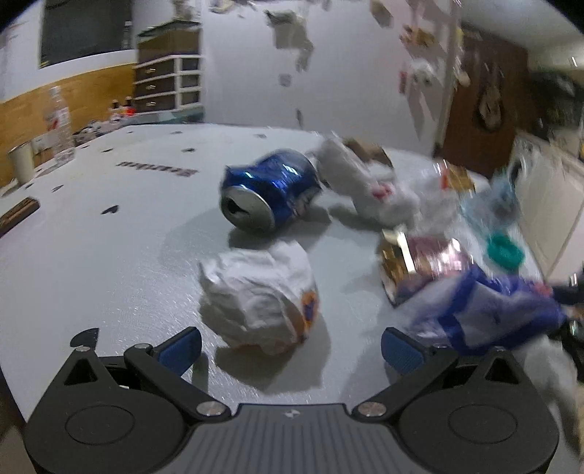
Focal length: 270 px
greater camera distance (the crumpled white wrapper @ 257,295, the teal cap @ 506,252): teal cap
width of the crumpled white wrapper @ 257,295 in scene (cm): 6.7
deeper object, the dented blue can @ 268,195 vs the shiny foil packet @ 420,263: dented blue can
